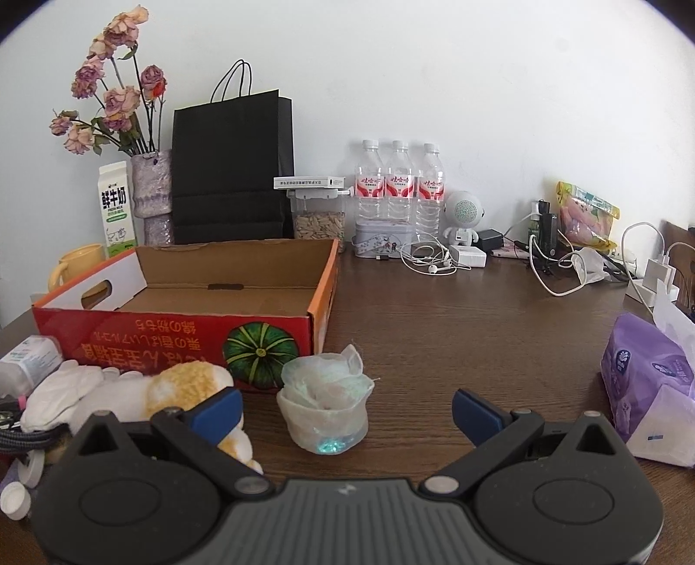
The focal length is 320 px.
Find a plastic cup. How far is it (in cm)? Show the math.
Position in the image: (324, 409)
Edges: (282, 415), (371, 392)
Apparent size = √((371 − 282)² + (415 − 392)²) = 92 px
True size ≈ 5.5 cm
Depth = focal length × true size / apparent size = 320 × 5.5 / 92 = 19.1 cm
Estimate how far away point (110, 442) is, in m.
0.07
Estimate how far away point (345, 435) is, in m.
0.18
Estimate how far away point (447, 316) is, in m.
0.38
